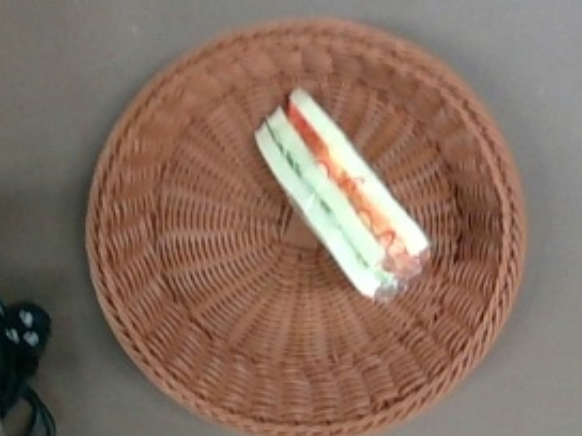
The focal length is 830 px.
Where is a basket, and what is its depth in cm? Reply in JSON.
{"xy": [189, 283], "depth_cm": 60.3}
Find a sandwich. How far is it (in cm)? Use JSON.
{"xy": [341, 193], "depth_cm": 50.5}
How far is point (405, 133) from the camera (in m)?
0.574
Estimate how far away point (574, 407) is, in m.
0.642
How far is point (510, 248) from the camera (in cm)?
55.4
